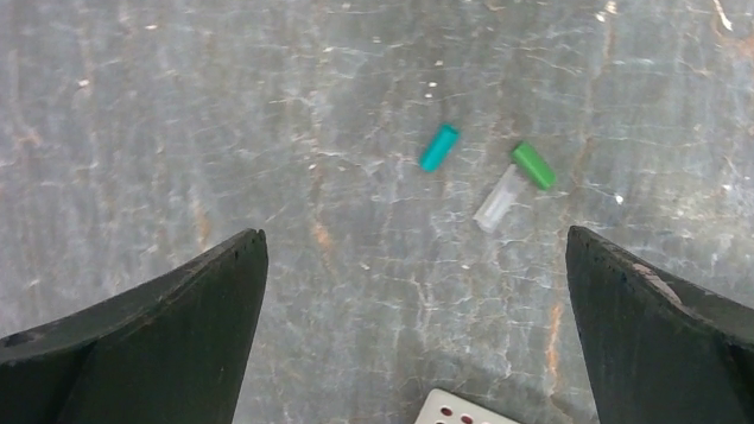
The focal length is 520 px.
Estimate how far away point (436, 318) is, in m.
0.36
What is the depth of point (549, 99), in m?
0.30
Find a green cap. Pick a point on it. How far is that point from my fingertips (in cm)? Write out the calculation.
Where the fingertips would meet: pixel (414, 238), depth ≈ 14.9 cm
Green cap: pixel (526, 157), depth ≈ 30.5 cm
Ahead = object depth − fingertip depth = 30.5 − 14.9 = 15.6 cm
Right of the fingertips ≈ 6.4 cm
Down from the fingertips ≈ -2.8 cm
Straight-line distance = √(ahead² + right² + down²) = √(15.6² + 6.4² + (-2.8)²) = 17.1 cm
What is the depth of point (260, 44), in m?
0.34
